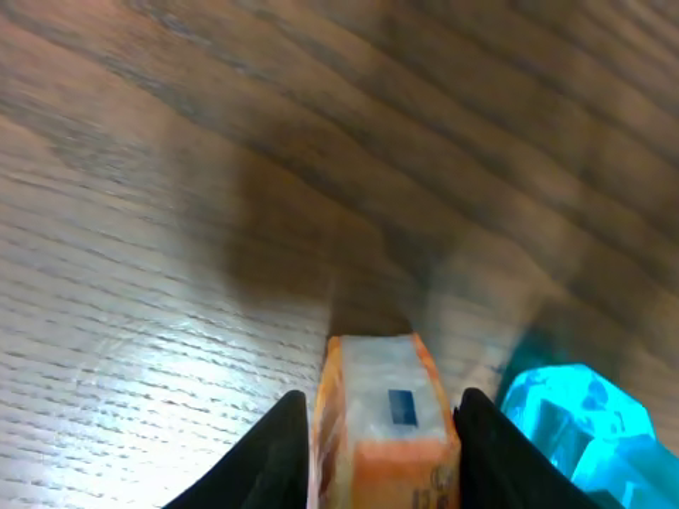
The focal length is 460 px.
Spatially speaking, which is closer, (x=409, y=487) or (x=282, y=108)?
(x=409, y=487)

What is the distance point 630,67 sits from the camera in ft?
0.386

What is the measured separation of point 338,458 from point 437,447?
1.6 cm

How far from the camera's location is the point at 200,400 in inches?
4.82

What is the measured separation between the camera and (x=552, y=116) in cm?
11.8

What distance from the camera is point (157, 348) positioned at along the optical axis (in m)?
0.118

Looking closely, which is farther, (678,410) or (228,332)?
(678,410)

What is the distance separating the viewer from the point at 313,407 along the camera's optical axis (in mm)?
126

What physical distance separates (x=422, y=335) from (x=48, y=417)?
3.81 inches

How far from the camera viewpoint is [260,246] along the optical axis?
0.378ft

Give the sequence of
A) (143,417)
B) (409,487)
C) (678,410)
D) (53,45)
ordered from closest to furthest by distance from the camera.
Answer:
1. (409,487)
2. (53,45)
3. (143,417)
4. (678,410)

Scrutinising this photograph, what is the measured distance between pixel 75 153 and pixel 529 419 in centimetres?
12.8

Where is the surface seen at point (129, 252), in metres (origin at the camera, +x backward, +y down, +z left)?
(-0.111, 0.000, 0.049)

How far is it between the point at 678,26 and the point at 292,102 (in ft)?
0.349

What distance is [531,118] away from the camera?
11.7cm

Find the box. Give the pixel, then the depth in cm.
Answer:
[392,423], 7.6 cm

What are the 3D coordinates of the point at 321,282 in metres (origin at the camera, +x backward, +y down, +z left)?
(-0.120, 0.007, 0.004)

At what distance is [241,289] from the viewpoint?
117 millimetres
